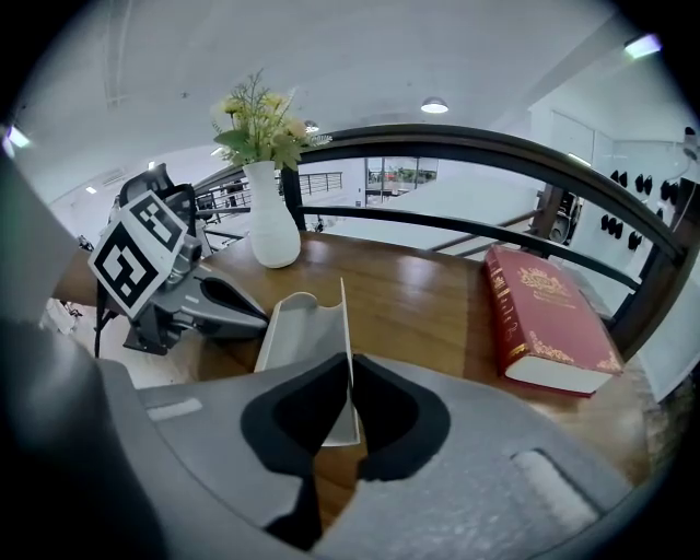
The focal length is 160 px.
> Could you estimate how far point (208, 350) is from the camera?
around 166 millimeters
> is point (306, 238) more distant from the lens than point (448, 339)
yep
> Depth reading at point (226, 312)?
around 148 millimeters
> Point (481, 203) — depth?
around 1387 millimeters
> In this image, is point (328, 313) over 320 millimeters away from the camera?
nope
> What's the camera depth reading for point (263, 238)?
around 287 millimeters
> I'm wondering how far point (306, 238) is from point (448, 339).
around 408 millimeters
